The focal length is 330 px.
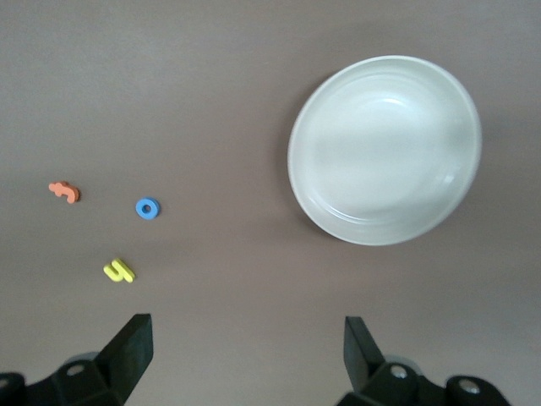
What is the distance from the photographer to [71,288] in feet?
1.39

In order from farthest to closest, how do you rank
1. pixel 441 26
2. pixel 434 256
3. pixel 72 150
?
pixel 434 256 → pixel 72 150 → pixel 441 26

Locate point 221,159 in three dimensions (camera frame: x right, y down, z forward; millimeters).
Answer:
(-58, -50, 368)

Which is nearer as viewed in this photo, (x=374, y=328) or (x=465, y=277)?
(x=465, y=277)

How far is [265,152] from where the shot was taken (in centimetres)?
36.4

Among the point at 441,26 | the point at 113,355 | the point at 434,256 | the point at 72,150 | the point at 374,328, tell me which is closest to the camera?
the point at 113,355

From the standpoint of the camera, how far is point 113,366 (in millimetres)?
114

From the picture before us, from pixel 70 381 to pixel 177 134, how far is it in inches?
11.57

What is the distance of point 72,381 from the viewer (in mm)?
100

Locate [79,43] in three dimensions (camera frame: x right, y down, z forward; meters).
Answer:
(-0.198, -0.164, 0.331)

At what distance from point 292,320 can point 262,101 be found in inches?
11.06

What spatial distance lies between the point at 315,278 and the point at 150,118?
27.1 centimetres

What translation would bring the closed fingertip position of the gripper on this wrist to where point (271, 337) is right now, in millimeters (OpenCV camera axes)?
(10, 122, 279)

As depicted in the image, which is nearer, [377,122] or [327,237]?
[377,122]

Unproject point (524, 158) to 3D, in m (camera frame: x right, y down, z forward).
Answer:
(0.282, -0.051, 0.363)

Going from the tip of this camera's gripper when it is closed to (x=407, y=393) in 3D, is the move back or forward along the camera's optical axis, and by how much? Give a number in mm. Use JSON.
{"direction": "back", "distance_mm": 69}

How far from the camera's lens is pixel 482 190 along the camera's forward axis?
1.230 feet

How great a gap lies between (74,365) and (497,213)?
17.04 inches

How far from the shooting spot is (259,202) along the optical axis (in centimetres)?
38.3

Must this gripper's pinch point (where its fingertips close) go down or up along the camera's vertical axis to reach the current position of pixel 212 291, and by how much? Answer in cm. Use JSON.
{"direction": "down", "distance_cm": 5.3}

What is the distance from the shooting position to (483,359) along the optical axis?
0.45m

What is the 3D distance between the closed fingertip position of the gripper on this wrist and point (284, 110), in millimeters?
246

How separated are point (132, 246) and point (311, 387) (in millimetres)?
320

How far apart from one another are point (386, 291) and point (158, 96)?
0.36 meters

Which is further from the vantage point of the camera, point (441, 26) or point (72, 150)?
point (72, 150)

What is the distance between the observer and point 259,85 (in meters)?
0.34

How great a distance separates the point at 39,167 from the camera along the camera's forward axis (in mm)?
372
